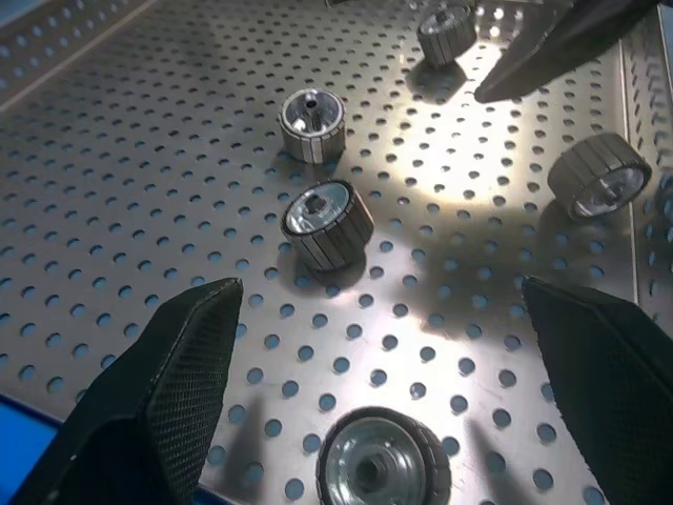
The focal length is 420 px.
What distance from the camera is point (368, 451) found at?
0.12 metres

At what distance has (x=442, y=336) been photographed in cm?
16.8

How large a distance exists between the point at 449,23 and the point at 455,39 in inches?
0.41

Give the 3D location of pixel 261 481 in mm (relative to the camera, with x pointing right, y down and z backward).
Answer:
(-26, 78, -140)

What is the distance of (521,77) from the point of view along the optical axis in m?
0.12

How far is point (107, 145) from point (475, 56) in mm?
262

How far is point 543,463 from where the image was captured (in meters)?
0.14

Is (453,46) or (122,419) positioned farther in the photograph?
(453,46)

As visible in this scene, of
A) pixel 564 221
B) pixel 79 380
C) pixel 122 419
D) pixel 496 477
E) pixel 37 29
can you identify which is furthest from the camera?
pixel 37 29

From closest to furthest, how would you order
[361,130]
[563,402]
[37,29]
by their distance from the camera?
1. [563,402]
2. [361,130]
3. [37,29]

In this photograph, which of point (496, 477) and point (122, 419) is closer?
point (122, 419)

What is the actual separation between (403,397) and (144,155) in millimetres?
214

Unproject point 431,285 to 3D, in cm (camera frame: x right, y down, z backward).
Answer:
(4.1, 1.4, -18.2)

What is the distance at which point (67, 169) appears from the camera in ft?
0.85

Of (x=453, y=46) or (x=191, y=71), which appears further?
(x=191, y=71)

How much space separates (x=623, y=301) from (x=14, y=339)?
230 millimetres

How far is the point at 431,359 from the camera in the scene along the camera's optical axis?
16.2 centimetres

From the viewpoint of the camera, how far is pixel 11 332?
0.19m

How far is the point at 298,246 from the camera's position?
0.18 metres

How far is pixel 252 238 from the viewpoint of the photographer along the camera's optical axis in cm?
20.9

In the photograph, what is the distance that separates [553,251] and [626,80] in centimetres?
16.1

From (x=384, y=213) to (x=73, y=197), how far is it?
0.18 meters

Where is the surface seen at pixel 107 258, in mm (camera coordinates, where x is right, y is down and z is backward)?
(-118, 2, -209)
